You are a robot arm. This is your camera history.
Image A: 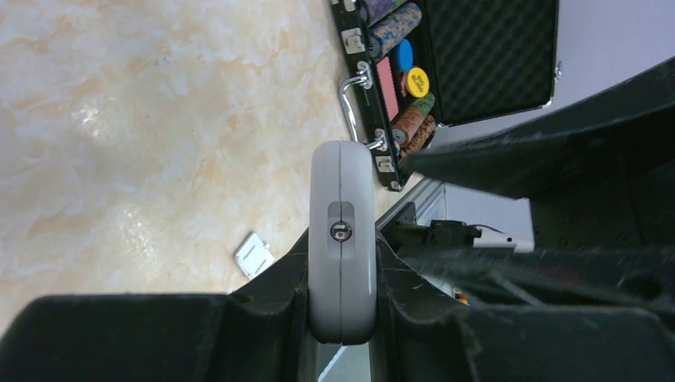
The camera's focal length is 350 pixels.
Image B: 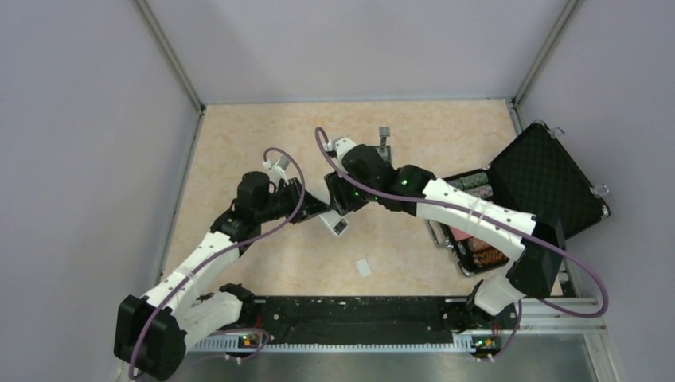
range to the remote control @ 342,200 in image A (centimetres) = 9
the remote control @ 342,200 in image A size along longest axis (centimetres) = 5
